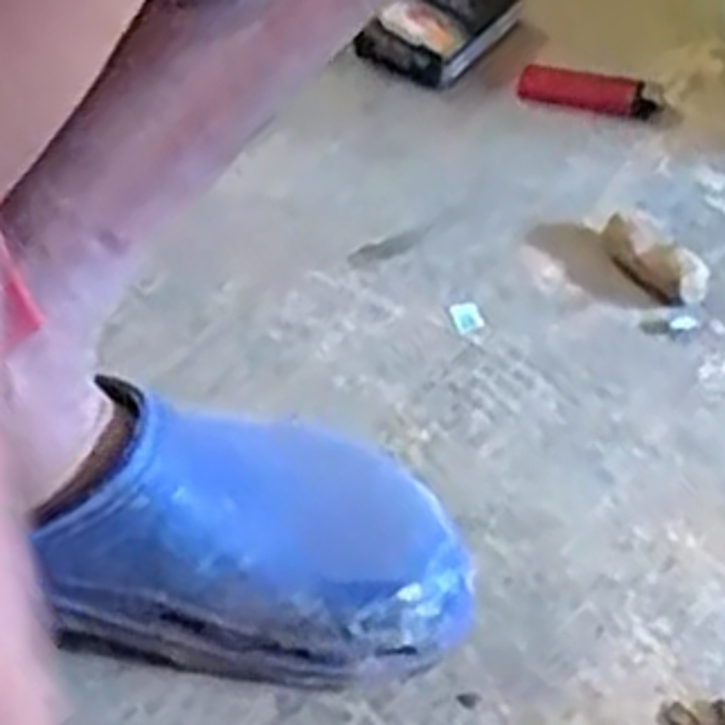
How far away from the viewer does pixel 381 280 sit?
0.751 metres

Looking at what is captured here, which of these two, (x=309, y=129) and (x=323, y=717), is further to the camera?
(x=309, y=129)

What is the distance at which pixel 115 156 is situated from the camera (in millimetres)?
514

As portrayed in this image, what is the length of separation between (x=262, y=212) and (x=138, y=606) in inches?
10.83

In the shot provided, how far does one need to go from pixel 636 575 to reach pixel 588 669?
5.2cm

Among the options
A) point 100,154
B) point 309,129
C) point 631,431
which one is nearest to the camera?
point 100,154

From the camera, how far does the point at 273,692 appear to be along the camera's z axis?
0.590 metres

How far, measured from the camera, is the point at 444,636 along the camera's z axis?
0.575 m

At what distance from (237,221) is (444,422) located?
16.9 cm

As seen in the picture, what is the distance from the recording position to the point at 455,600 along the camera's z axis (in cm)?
57.0

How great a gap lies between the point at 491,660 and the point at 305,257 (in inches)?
9.88

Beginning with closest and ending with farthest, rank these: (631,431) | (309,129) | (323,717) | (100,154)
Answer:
1. (100,154)
2. (323,717)
3. (631,431)
4. (309,129)

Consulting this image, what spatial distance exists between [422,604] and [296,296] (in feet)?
0.737

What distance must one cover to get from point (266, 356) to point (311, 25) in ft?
0.727

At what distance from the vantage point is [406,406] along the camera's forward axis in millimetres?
699

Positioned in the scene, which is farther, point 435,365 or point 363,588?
point 435,365

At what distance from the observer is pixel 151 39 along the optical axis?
490 mm

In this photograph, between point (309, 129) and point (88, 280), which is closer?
point (88, 280)

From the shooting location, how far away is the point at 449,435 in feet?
2.244

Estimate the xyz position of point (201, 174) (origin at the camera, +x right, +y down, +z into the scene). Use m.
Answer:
(-0.057, -0.067, 0.562)

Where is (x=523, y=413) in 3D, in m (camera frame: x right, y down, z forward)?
(0.073, 0.023, 0.691)

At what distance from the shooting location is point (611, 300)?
744 mm

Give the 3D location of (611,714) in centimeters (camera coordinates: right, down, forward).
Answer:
(9.7, 13.7, 58.6)
